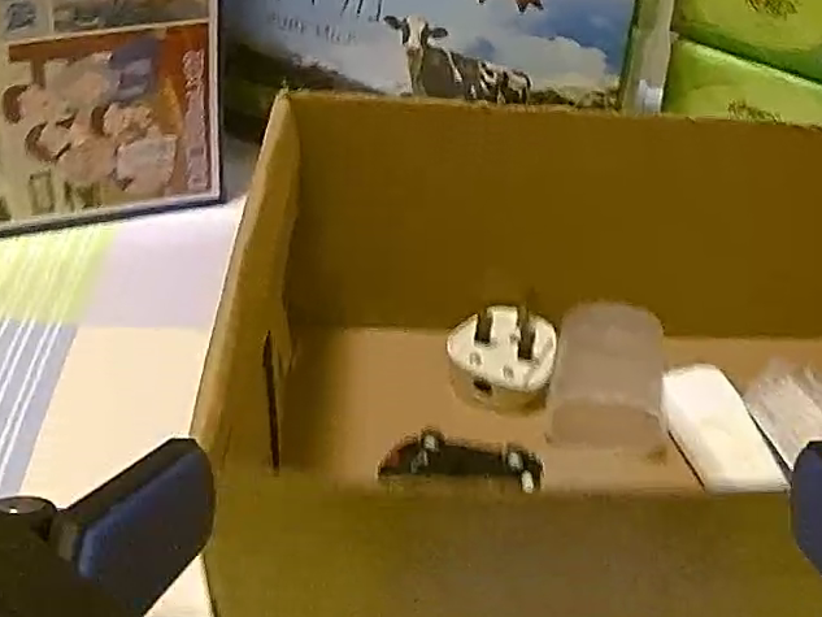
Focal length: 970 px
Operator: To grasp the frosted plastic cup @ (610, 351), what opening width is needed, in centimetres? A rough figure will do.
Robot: about 5 centimetres
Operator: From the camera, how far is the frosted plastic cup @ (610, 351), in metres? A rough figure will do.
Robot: about 0.44 metres
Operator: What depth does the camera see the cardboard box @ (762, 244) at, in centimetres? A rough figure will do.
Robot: about 46 centimetres
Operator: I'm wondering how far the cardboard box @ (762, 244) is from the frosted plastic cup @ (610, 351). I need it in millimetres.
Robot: about 93 millimetres
